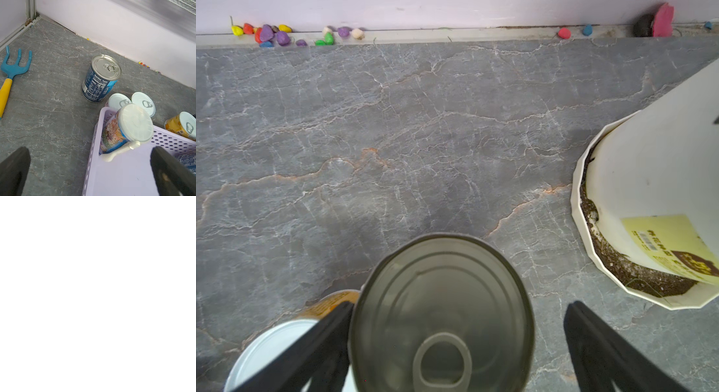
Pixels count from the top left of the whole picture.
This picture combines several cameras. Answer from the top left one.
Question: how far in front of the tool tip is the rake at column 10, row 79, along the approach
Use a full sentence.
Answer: Projected onto the approach axis, the distance from the fingertips to the rake at column 10, row 79 comes to 24.2 centimetres.

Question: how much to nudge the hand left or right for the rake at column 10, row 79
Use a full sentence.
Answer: Lining my fingers up with the rake at column 10, row 79 takes a sideways move of 20.6 centimetres to the left.

